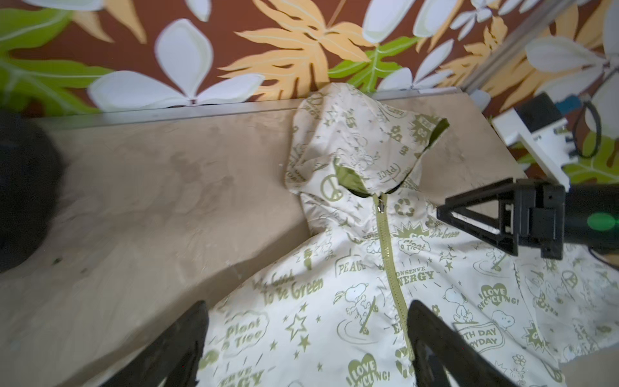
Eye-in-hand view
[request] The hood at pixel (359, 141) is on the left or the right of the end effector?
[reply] From what I can see, right.
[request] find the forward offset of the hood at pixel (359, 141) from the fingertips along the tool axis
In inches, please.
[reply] Roughly 12.5 in.
